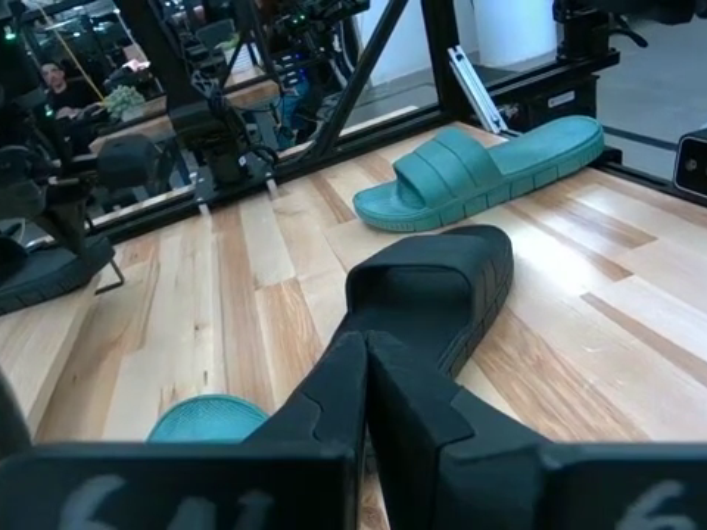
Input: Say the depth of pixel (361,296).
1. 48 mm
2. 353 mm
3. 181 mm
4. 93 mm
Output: 2
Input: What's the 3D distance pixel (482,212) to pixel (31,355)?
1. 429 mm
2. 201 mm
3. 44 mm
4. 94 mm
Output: 1
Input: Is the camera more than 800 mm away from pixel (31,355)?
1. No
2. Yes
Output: 1
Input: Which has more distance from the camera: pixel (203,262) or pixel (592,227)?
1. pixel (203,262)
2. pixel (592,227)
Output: 1
